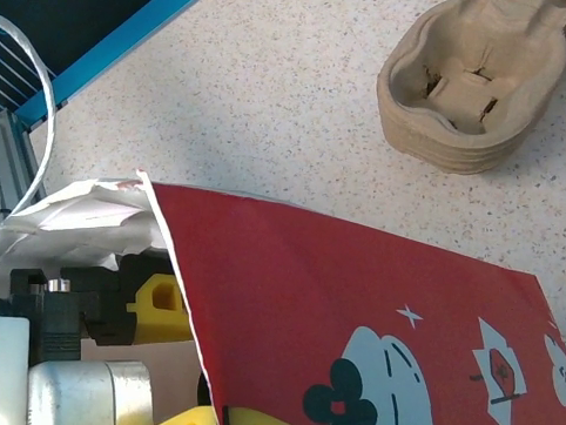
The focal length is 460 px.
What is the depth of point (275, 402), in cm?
10.1
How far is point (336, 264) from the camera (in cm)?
13.7
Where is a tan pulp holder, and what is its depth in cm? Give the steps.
Position in the image: (466, 85)
Opposite edges: (426, 13), (548, 100)
Apparent span = √((548 - 426)² + (100 - 13)²) = 150 px
Physical span ≈ 10.6 cm
Distance = focal length · physical span / apparent span = 460 · 10.6 / 150 = 32.5 cm
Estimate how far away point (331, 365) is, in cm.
11.6
